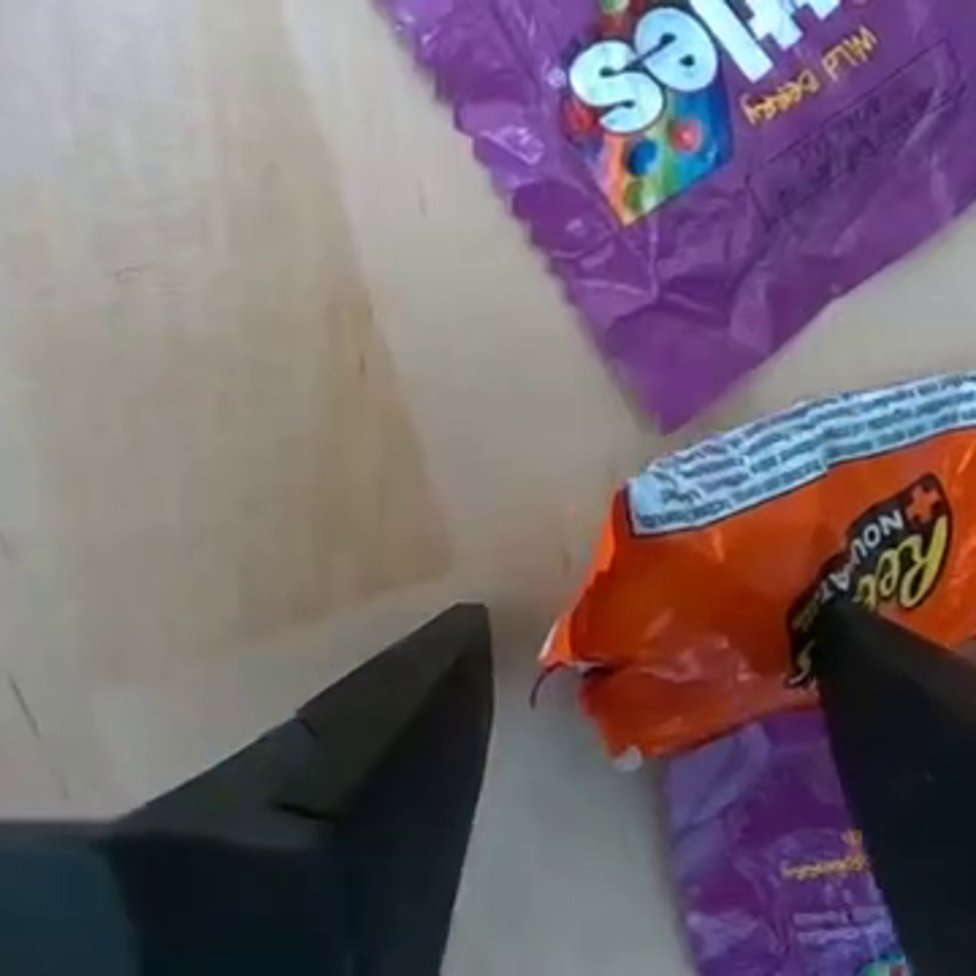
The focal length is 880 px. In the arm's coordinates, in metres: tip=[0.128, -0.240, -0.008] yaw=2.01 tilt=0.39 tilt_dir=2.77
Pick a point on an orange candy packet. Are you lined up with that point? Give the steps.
Orange candy packet: at (852, 554)
Where the gripper would land: (667, 648)
Offset right in the image ~ 0.021 m
Offset up in the image ~ 0.011 m
Image right, in the arm's axes = (cos(yaw), sin(yaw)) = (cos(2.01), sin(2.01)) = (-0.425, 0.905)
Image up, in the arm's axes = (-sin(yaw), cos(yaw)) = (-0.905, -0.425)
Move = offset right * image right + offset up * image up = 0.021 * (-0.425, 0.905) + 0.011 * (-0.905, -0.425) = (-0.019, 0.014) m
Target = tip + move = (0.128, -0.240) + (-0.019, 0.014) = (0.109, -0.226) m
Distance to move = sqrt((-0.019)**2 + 0.014**2) = 0.024 m
Lined up (within 0.02 m)? 0.024 >= 0.02, so no
